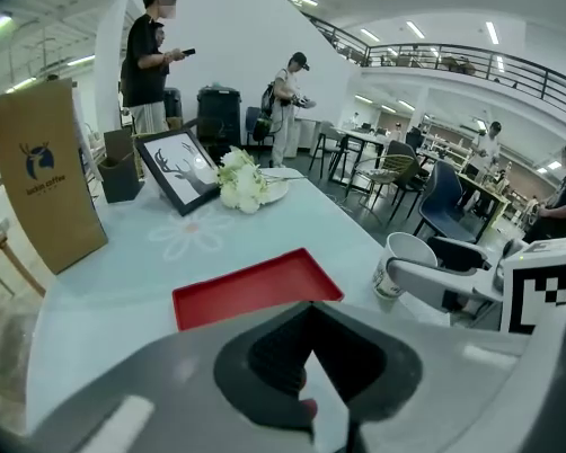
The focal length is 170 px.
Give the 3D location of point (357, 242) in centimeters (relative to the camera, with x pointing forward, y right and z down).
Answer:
(31.2, 14.6, 3.3)

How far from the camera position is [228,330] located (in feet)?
0.233

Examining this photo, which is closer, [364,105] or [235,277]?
[235,277]

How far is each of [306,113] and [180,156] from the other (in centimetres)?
320.5

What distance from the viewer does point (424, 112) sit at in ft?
8.392

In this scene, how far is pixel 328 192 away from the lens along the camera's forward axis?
79.69 inches

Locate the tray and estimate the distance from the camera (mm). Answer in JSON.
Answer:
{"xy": [251, 286], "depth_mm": 226}

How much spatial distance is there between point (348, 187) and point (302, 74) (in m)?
2.266

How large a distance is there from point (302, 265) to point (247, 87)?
3.001m

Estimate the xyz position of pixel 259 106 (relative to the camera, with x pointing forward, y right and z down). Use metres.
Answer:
(2.447, -0.432, -1.957)

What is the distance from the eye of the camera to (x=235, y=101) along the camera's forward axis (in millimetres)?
1869

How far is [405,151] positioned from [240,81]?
251.5cm

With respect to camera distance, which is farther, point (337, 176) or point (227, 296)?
point (337, 176)

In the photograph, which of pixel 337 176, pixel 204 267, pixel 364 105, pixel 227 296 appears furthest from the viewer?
pixel 364 105

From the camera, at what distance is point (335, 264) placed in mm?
267

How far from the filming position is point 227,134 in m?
2.072

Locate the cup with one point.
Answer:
(387,281)

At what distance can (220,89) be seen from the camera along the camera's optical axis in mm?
1730

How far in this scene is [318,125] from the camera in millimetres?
2837
